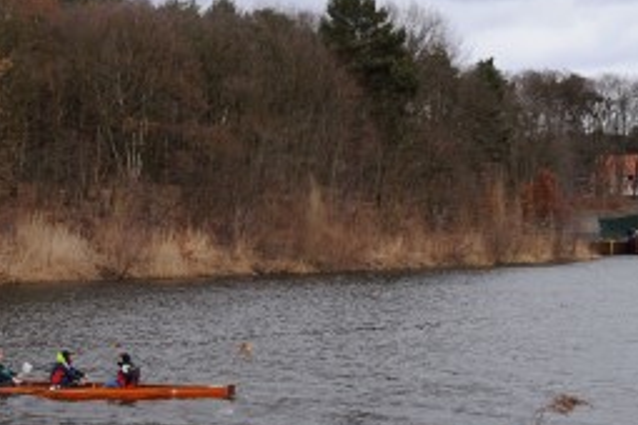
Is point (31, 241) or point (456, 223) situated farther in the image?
point (456, 223)

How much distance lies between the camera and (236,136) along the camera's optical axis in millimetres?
71863

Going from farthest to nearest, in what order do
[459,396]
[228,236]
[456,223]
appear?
[456,223], [228,236], [459,396]

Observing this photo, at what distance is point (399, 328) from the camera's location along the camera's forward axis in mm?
40703

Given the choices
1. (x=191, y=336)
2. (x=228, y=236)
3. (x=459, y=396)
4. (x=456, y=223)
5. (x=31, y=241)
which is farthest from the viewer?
(x=456, y=223)

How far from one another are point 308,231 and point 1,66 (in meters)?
19.3

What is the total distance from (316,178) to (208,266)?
1632 cm

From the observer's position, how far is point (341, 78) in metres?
77.1

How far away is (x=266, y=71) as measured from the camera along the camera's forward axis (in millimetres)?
74254

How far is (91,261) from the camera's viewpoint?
5587 centimetres

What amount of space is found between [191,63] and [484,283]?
22.0 meters

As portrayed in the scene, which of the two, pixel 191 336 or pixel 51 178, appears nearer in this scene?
pixel 191 336

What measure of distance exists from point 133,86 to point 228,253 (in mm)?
13267

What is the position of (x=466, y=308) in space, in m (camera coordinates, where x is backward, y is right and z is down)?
(-48.30, 5.76, 3.81)

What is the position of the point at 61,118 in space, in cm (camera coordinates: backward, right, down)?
(-6888, -1513, -554)

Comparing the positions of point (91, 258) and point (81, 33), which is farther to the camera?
point (81, 33)

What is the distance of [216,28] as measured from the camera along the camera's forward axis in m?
74.8

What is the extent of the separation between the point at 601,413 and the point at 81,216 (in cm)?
4201

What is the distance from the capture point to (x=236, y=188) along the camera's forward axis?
228 feet

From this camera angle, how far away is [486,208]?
8030 cm

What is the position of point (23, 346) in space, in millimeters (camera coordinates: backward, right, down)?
(-33623, -8484, 3873)

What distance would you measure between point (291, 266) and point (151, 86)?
46.1ft

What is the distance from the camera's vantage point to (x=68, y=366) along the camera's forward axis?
86.7ft
